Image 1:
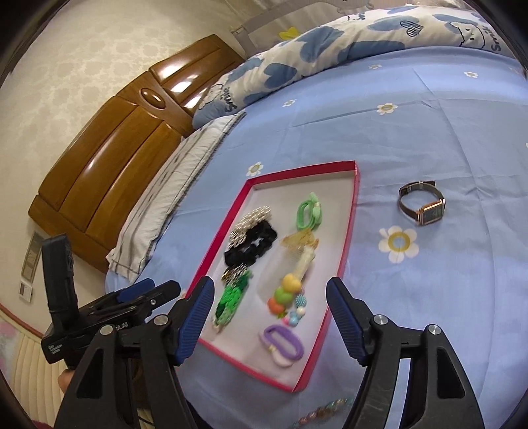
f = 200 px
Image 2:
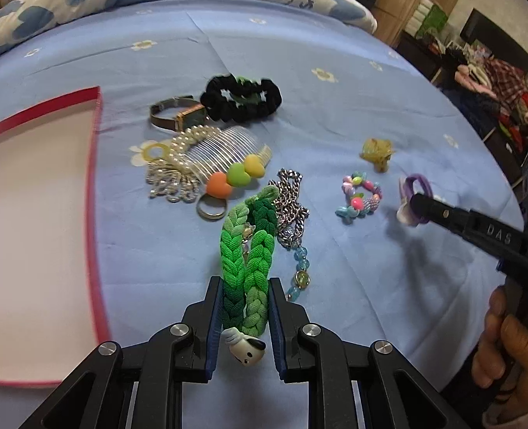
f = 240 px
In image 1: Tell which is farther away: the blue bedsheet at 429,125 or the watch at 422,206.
blue bedsheet

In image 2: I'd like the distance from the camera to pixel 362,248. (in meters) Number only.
0.188

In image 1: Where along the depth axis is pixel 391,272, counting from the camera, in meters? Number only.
0.171

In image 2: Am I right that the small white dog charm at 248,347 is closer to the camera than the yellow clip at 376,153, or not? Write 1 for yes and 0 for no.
1

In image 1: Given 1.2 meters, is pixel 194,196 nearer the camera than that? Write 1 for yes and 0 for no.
1

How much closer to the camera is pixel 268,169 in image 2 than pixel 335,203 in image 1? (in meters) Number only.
0.050

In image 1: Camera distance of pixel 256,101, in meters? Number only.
0.778

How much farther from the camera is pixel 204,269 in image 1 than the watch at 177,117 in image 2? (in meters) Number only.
0.100

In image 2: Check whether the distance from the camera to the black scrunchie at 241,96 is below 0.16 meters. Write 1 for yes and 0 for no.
0

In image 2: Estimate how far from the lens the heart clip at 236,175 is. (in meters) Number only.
0.179

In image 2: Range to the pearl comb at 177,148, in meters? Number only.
0.188

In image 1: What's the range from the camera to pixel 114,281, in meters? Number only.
0.538

